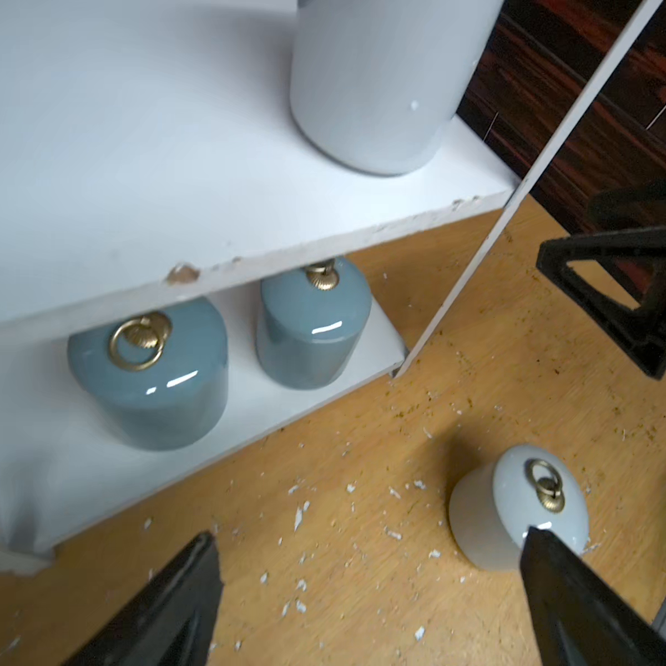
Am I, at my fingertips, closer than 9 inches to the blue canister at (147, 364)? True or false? True.
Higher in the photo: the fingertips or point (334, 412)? Point (334, 412).
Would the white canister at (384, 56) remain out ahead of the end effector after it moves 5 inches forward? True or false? False.
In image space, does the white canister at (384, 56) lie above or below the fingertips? Above.
